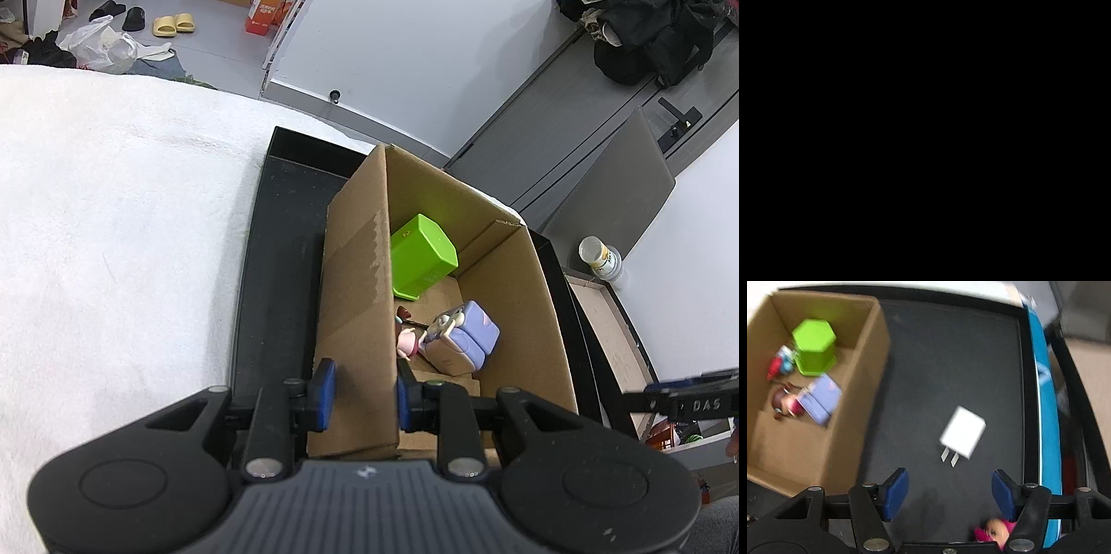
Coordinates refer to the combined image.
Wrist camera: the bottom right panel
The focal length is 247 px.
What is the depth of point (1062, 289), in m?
1.103
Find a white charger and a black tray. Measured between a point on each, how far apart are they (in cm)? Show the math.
White charger: pixel (964, 436), depth ≈ 27.9 cm
Black tray: pixel (943, 355), depth ≈ 33.1 cm
Difference in the image plane ≈ 10.9 cm
Depth difference = 33.1 − 27.9 = 5.2 cm
Total distance = √(difference in the image plane² + depth difference²) = √(10.9² + 5.2²) = 12.1 cm
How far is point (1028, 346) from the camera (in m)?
0.333
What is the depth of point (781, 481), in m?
0.206
